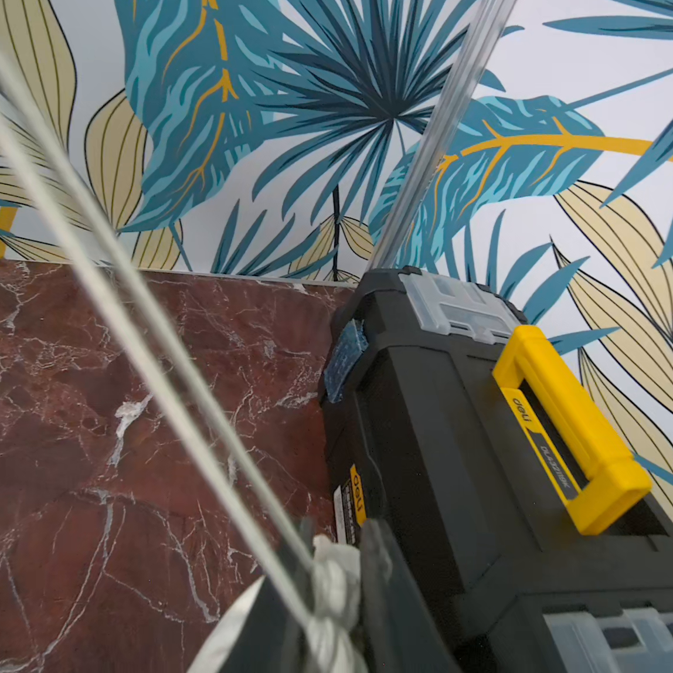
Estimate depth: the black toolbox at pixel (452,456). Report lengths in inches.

9.9 in

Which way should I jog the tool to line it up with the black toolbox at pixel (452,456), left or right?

right

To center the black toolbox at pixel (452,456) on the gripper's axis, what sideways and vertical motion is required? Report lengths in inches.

right 2.9 in, down 3.9 in

